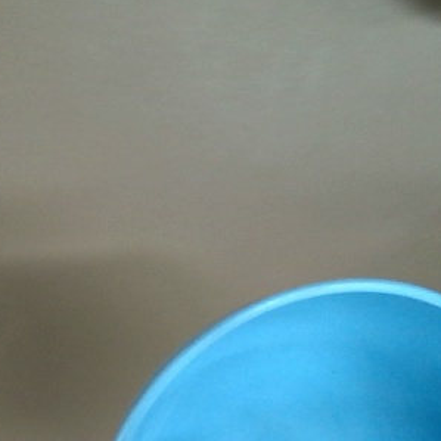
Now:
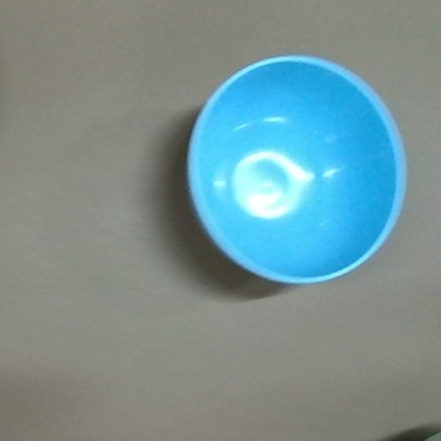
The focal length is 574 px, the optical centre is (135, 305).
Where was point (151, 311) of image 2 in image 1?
[349, 16]
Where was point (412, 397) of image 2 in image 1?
out of view
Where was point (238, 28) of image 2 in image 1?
out of view
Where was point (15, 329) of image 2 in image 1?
[208, 6]
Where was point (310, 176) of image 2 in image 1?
out of view
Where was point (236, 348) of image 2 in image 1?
[422, 77]
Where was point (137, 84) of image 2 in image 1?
out of view
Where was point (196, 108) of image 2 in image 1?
out of view
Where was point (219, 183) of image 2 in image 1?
out of view
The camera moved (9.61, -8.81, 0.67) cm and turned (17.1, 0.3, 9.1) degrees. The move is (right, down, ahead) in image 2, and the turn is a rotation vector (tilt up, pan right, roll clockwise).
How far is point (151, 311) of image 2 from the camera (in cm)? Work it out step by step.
Match in image 1: (349, 16)
Lens distortion: small
Corrected for the turn = (349, 16) rotated by (-17.1, -0.3, -9.1) degrees = (294, 182)
Shift in x = 294 - 151 = 143 px
Pixels from centre = 294 - 135 = 159 px
Depth = (focal length * move right - pixels from centre * move ahead) / shift = (574 * 9.61 - 159 * 0.67) / 143 = (5516.14 - 106.53) / 143 = 5409.61 / 143 = 37.8 cm
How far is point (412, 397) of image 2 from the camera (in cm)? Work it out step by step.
Match in image 1: out of view, so can't triangulate
Estimated depth ~ 40.9 cm
